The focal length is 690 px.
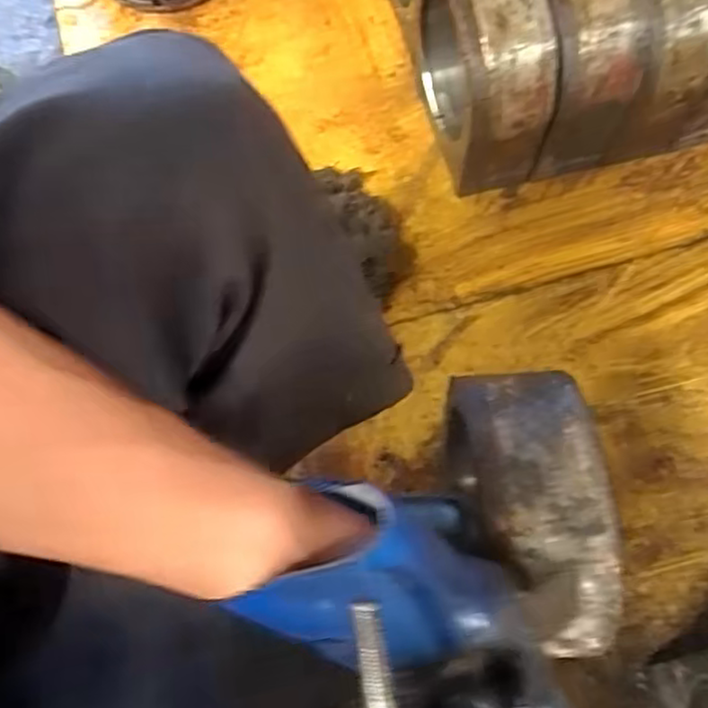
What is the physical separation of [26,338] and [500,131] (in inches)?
23.19

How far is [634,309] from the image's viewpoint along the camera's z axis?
2.591 ft

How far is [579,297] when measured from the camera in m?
0.801

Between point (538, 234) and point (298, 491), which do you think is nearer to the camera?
point (298, 491)

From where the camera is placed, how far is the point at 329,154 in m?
0.913

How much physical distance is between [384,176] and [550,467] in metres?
0.525

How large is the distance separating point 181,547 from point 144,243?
141mm

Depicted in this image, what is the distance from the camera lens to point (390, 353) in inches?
18.27

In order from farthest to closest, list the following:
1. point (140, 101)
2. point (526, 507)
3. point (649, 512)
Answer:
point (649, 512), point (526, 507), point (140, 101)

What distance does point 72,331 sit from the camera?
1.050 ft

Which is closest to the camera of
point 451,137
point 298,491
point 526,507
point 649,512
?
point 298,491

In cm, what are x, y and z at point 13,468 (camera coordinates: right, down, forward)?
(-14.4, 4.8, 28.8)

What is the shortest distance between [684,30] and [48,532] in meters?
0.731

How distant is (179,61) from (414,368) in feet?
1.694

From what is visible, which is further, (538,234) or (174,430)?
(538,234)

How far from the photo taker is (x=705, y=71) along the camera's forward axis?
0.727 metres

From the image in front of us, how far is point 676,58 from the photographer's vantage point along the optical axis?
71.2 cm

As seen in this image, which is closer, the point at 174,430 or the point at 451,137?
the point at 174,430

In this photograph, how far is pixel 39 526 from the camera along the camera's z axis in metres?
0.301

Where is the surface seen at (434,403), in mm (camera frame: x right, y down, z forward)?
(88, 55, 755)

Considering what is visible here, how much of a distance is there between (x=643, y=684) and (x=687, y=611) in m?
0.081

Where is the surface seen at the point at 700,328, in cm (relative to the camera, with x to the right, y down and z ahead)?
(38.8, -2.8, 77.1)

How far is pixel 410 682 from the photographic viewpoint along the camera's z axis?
1.130 ft
